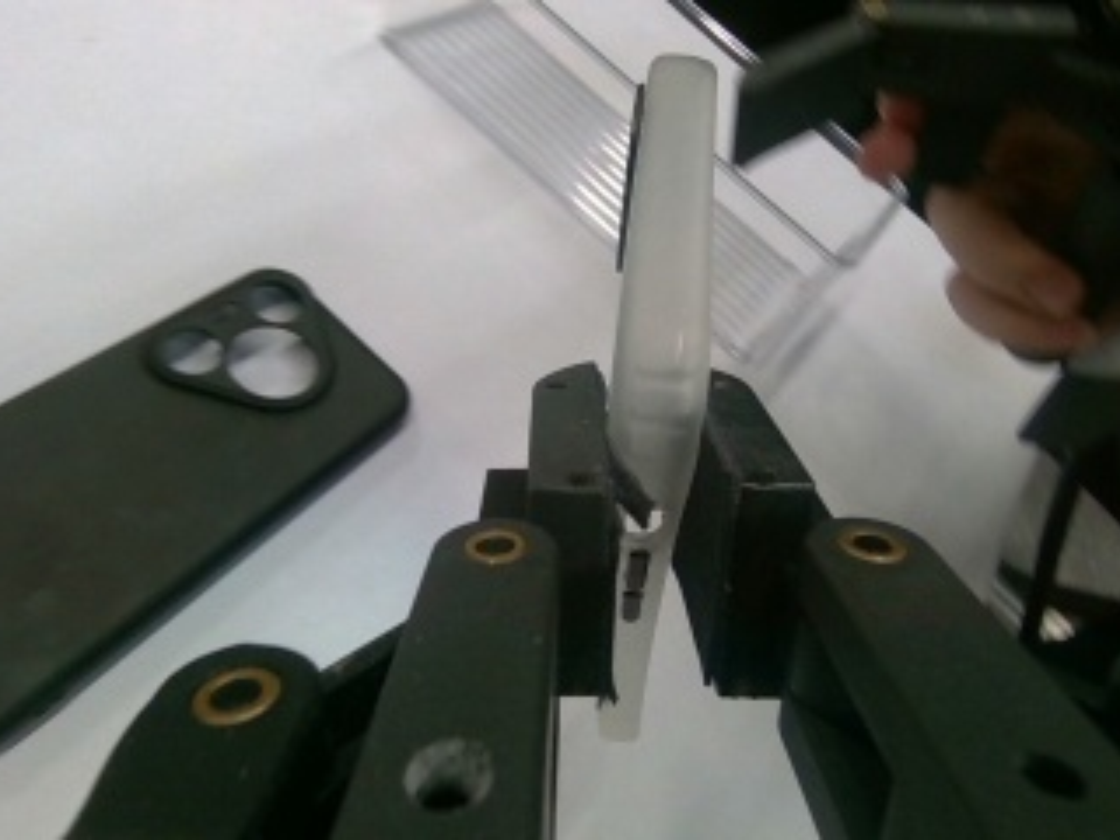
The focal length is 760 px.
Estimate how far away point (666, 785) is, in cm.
24.9
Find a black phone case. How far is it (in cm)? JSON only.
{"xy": [12, 547], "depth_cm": 20.0}
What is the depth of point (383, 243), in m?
0.317
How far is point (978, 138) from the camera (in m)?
0.200
